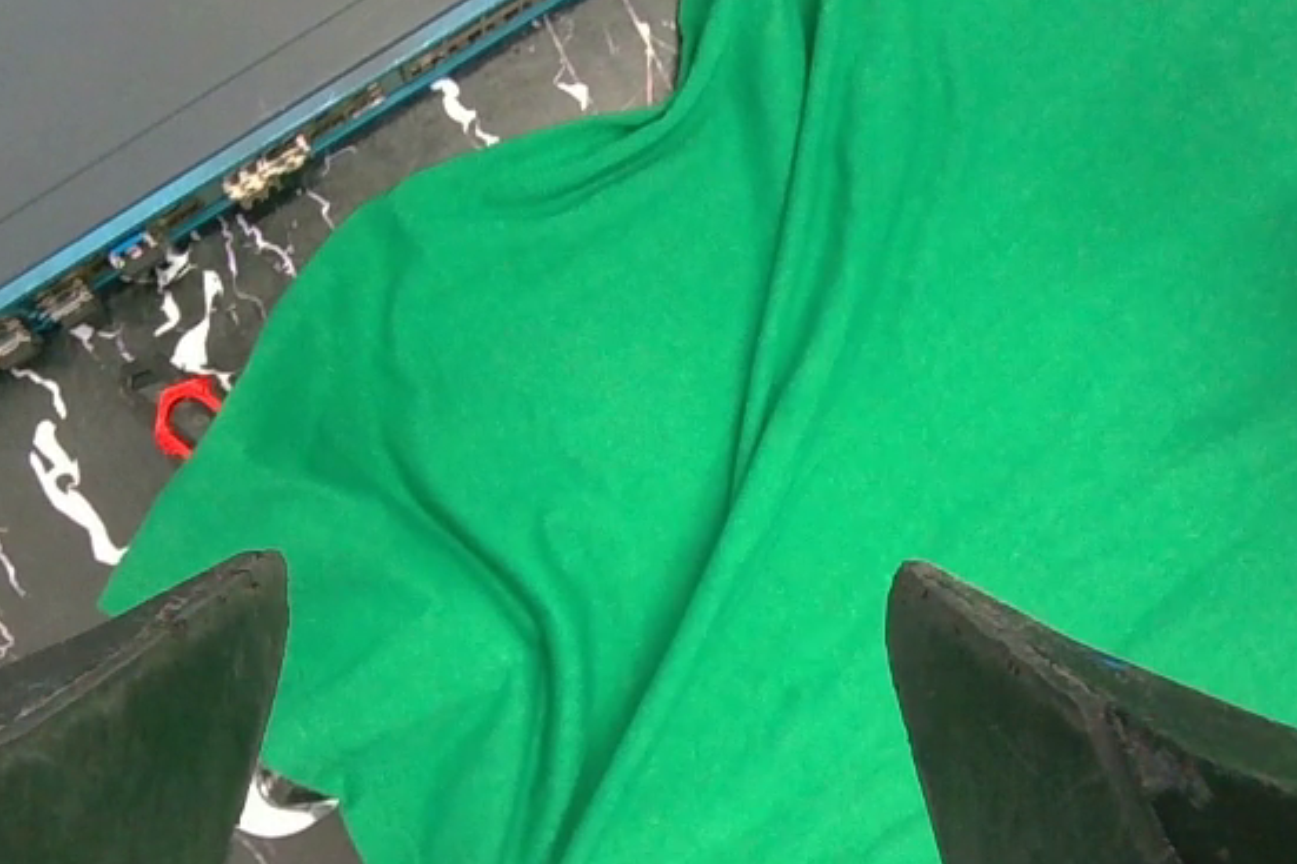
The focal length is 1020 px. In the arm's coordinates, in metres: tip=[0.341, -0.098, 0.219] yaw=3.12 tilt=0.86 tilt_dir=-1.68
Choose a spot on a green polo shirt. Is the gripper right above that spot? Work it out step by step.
Green polo shirt: at (1036, 295)
Spot straight below the gripper: (536, 499)
Gap right in the image ≈ 0.175 m
Gap up in the image ≈ 0.071 m
Image right, in the arm's axes = (cos(yaw), sin(yaw)) = (cos(3.12), sin(3.12)) = (-1.000, 0.022)
Image up, in the arm's axes = (-sin(yaw), cos(yaw)) = (-0.022, -1.000)
Move = gap right · image right + gap up · image up = 0.175 · (-1.000, 0.022) + 0.071 · (-0.022, -1.000) = (-0.177, -0.067) m
New position = tip + move = (0.341, -0.098) + (-0.177, -0.067) = (0.164, -0.165) m
Distance to move = √((-0.177)² + (-0.067)²) = 0.189 m
Lined up (within 0.02 m)? 0.189 ≥ 0.02, so no
